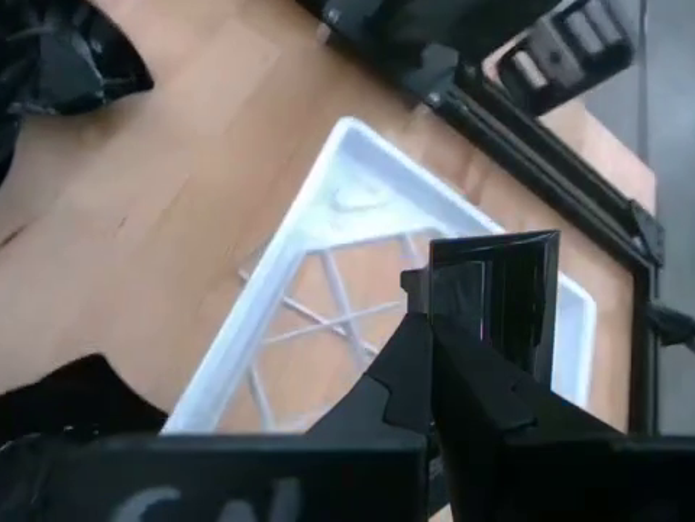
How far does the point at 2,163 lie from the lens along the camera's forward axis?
206 millimetres

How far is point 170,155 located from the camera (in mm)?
299

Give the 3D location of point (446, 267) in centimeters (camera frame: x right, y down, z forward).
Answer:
(2.3, 0.2, 10.9)

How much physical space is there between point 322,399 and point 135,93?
0.212m

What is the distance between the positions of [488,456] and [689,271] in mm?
2640

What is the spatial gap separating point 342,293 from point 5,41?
22.1 cm

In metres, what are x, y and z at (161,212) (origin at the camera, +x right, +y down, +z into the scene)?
(-0.110, -0.029, 0.286)

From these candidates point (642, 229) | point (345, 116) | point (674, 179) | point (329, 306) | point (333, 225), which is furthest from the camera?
point (674, 179)

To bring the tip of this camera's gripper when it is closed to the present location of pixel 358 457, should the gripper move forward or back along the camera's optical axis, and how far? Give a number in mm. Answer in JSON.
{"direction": "back", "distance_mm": 75}

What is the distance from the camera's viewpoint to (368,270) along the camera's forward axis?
340 millimetres

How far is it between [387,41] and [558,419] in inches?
15.40

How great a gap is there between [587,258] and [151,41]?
43.2cm

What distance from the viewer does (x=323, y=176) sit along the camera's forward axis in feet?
0.548

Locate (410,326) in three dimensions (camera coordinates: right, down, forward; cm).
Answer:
(1.2, 1.3, 9.2)

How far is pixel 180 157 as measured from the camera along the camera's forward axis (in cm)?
30.2

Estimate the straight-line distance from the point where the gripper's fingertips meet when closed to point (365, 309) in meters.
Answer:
0.220

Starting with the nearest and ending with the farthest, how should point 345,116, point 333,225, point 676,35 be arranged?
point 333,225
point 345,116
point 676,35

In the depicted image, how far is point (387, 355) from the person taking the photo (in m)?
0.079

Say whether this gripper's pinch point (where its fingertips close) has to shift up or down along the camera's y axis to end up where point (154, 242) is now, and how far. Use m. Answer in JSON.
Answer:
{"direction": "up", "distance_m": 0.029}

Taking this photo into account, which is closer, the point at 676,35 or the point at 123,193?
the point at 123,193

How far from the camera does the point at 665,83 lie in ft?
8.990

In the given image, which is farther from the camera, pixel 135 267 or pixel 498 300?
pixel 135 267

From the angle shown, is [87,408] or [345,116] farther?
[345,116]

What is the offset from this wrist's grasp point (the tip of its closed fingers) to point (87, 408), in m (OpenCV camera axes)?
(-0.127, 0.044, 0.096)

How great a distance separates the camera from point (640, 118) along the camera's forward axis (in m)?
2.422

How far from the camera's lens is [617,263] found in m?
0.493
